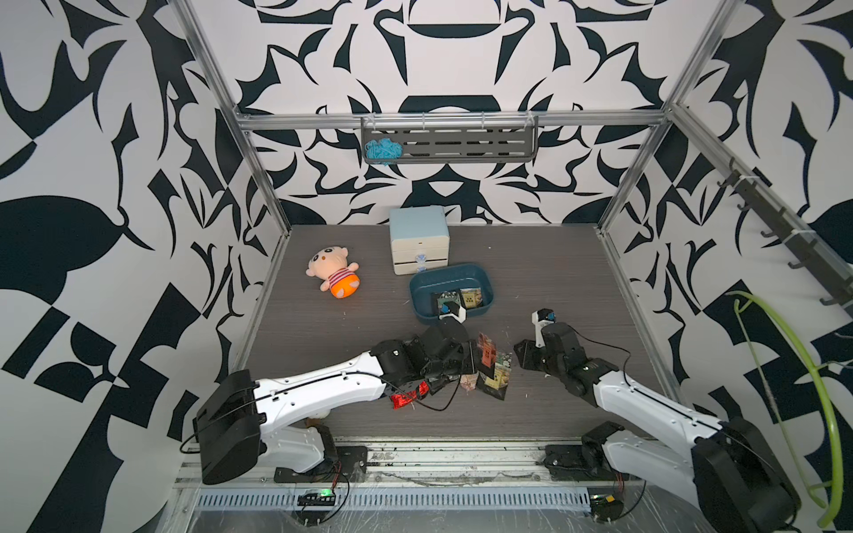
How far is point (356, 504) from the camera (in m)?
0.71
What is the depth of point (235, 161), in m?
1.00
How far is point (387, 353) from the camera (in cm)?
55.2
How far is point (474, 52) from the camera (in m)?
0.82
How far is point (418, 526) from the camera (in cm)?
68.8
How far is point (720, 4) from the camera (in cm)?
74.9
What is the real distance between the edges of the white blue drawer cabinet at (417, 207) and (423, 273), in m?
0.20
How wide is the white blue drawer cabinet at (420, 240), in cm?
16.6
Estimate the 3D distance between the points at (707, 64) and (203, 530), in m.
1.53
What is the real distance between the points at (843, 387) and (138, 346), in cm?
123.4
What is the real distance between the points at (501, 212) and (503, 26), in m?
0.58
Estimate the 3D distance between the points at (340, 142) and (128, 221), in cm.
55.3
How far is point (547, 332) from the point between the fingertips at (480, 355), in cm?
15.6
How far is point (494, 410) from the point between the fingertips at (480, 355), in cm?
18.7
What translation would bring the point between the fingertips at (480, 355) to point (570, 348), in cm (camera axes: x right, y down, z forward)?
16.8, -3.5, -7.7
